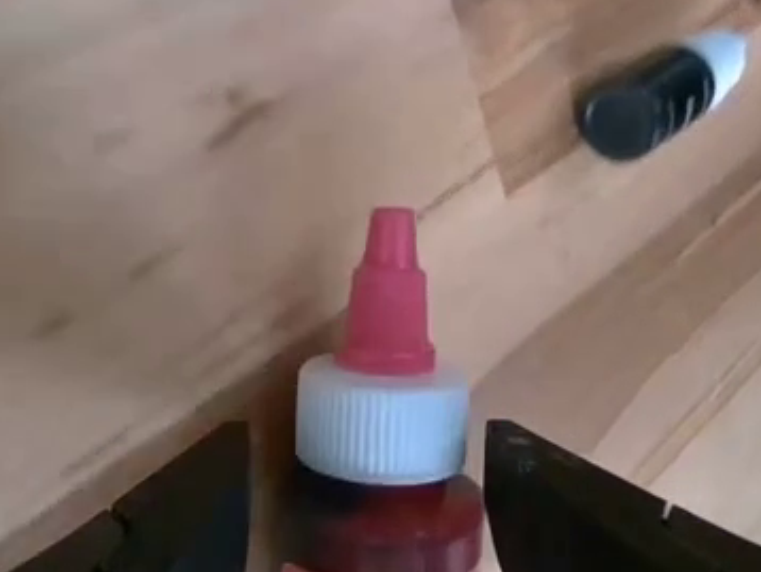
What's the camera's distance to the pink-tipped food coloring bottle near <377, 456>? Roughly is fine.
0.10 metres
